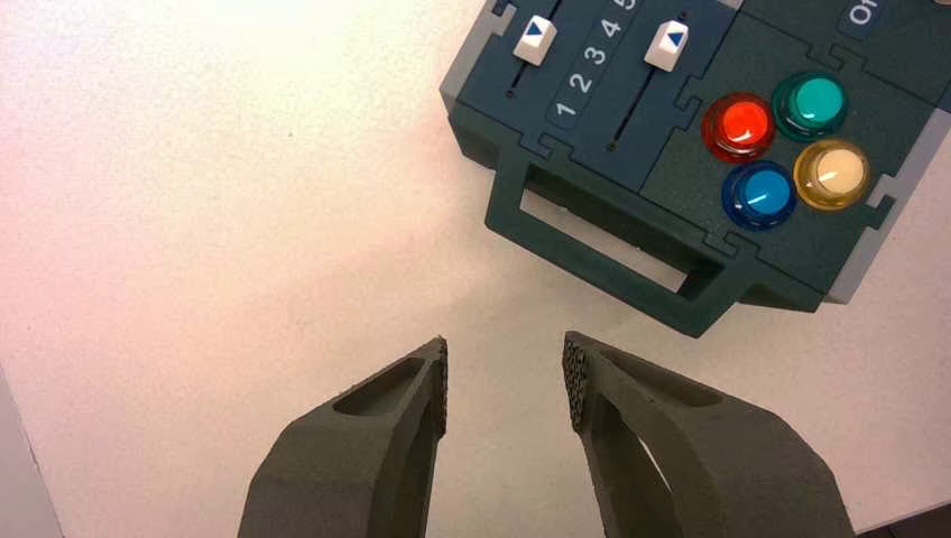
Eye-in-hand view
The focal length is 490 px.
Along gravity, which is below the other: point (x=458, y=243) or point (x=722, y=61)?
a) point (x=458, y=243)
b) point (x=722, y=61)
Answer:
a)
